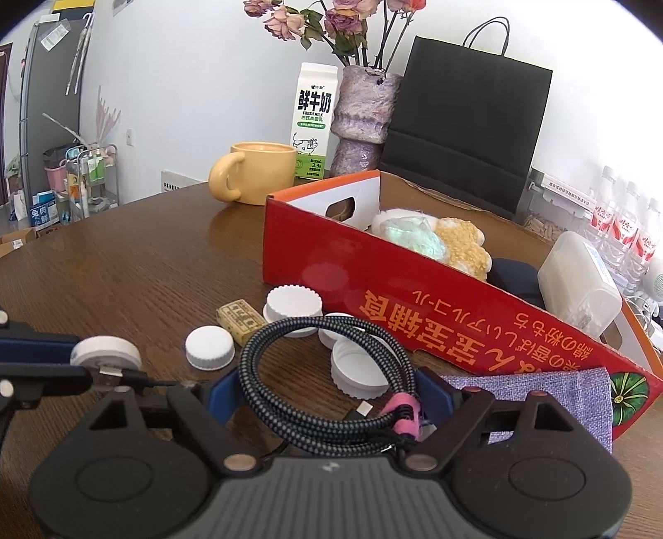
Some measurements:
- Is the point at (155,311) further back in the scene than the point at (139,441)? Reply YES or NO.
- YES
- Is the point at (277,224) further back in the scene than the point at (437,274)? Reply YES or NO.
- YES
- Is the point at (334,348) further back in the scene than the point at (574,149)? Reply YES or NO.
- NO
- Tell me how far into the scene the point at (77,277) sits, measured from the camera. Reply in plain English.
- That's 8.0 in.
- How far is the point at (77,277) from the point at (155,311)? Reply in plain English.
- Looks like 4.1 in.
